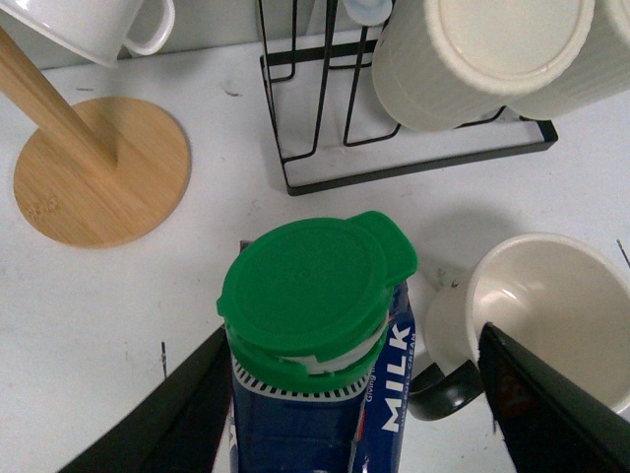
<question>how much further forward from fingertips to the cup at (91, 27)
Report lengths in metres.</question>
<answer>0.135 metres</answer>
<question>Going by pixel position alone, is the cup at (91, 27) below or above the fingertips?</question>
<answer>above</answer>
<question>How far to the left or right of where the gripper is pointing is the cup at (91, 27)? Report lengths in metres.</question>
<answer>left by 0.116 metres</answer>
